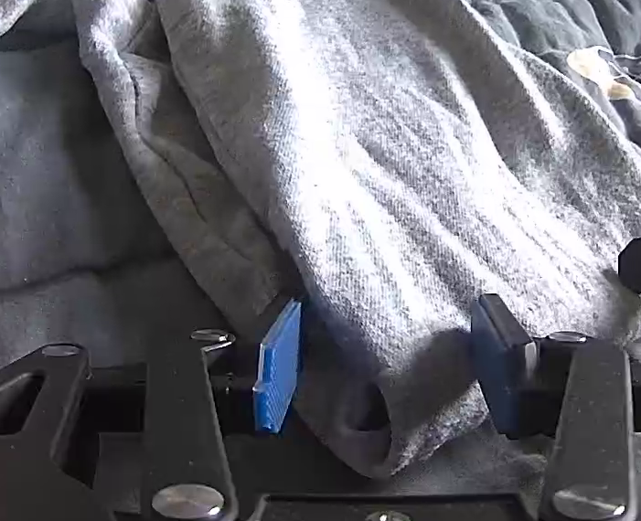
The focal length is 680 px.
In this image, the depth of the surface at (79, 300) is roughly 17.1 centimeters.
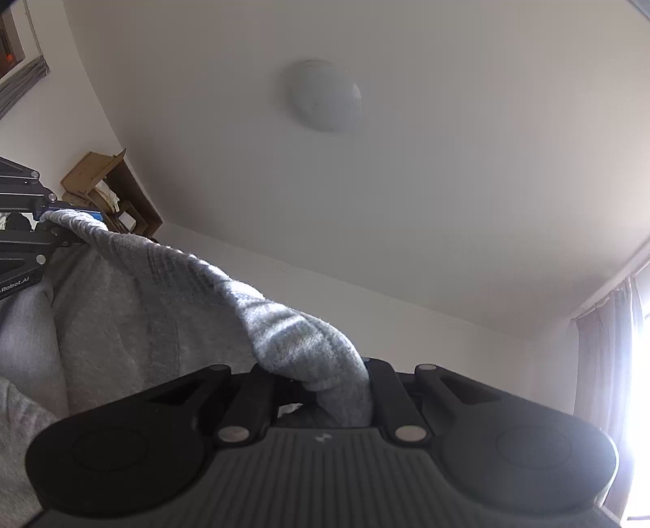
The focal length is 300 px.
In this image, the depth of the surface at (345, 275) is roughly 243.8 centimeters.
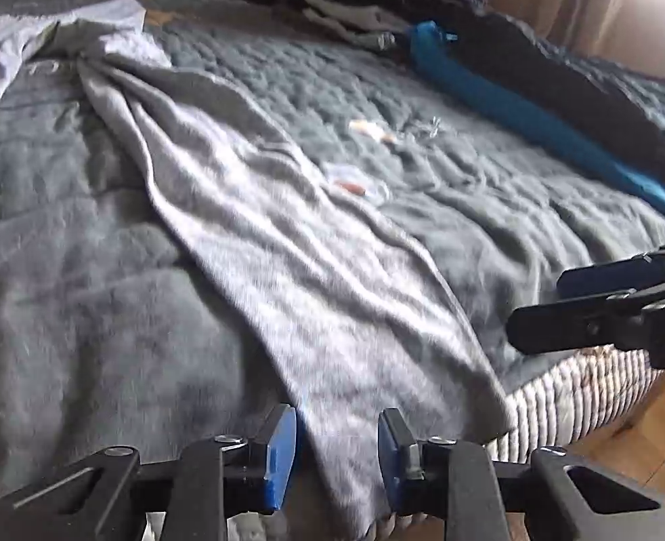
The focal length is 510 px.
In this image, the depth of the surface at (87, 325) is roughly 18.3 centimeters.
